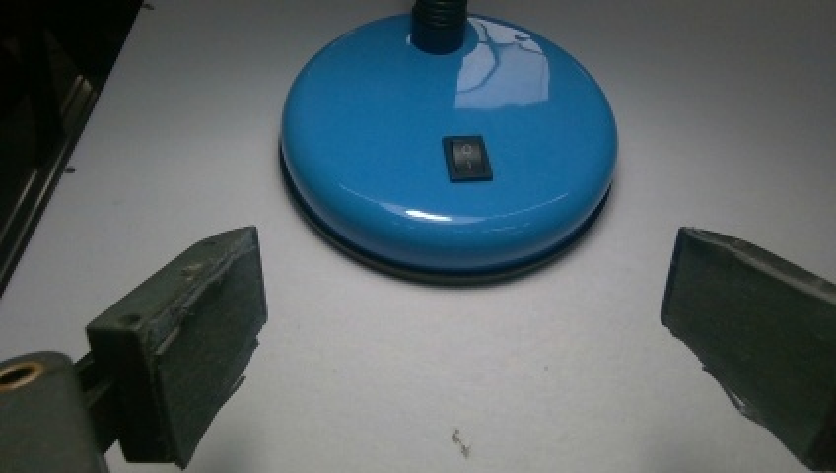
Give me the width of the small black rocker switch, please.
around 1.4 centimetres

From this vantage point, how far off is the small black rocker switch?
around 15.1 centimetres

